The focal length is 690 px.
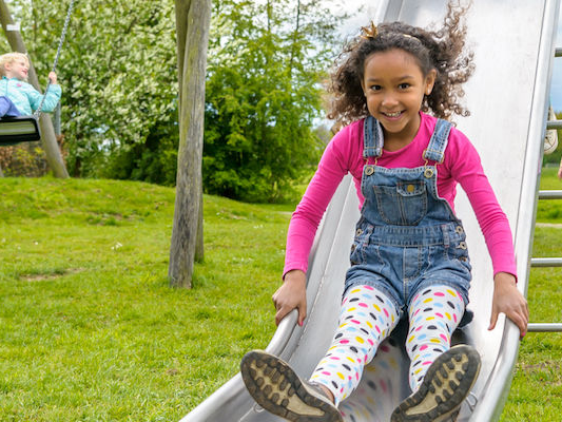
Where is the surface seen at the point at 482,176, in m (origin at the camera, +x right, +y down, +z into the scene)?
(0.64, -0.11, 2.20)

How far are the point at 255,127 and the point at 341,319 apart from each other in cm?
1655

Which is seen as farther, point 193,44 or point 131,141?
point 131,141

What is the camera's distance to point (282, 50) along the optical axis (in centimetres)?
1897

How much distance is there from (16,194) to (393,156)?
10.2 metres

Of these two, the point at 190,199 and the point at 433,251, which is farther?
the point at 190,199

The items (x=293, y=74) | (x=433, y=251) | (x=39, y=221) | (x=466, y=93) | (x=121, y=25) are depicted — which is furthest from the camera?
(x=293, y=74)

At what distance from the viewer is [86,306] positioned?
17.1 ft

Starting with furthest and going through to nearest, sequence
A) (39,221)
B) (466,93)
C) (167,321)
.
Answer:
(39,221), (167,321), (466,93)

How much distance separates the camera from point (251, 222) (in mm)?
12466

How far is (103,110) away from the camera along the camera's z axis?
1585 cm

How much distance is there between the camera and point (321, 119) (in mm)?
19179

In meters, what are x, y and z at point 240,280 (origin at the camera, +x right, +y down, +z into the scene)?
(-0.36, 0.62, 6.19)

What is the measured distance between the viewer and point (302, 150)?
19.0 metres

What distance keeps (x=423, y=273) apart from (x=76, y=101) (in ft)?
51.6

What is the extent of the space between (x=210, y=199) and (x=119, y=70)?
458 cm

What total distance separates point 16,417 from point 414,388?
1898mm

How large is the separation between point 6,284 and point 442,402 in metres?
5.30

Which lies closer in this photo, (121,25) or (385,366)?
(385,366)

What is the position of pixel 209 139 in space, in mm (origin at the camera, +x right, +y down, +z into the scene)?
(-1829, -1816, 17672)

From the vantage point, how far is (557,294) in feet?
17.6

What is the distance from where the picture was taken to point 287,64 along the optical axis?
762 inches

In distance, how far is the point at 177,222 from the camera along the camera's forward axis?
5.50 m
